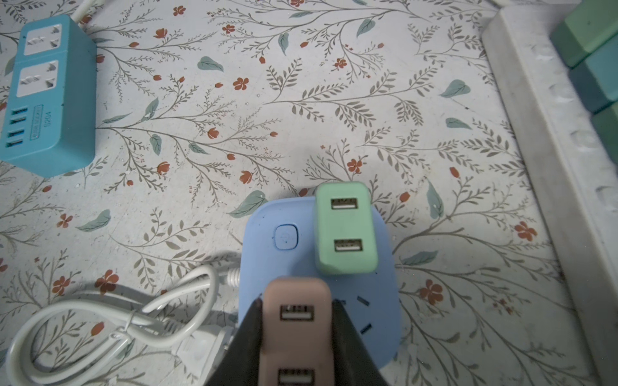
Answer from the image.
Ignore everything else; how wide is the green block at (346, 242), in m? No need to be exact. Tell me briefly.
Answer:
About 0.03 metres.
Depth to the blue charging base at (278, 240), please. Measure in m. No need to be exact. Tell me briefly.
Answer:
That's 0.14 metres.
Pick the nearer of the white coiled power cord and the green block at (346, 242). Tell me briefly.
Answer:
The closer one is the green block.
